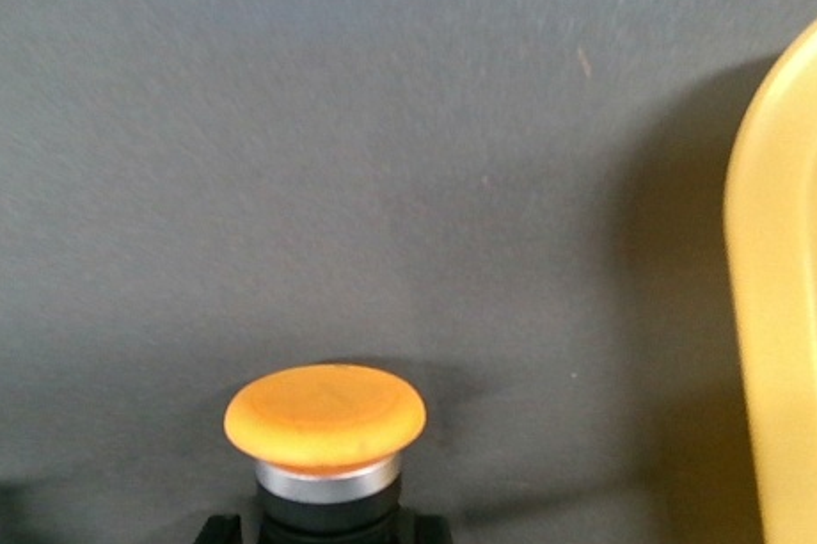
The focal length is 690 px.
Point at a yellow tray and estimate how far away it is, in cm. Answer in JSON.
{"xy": [800, 139], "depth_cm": 11.7}
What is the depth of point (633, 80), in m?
0.145
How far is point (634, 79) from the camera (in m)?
0.145
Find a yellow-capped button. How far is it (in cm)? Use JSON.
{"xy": [313, 420], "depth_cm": 13.4}
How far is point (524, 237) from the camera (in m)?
0.152
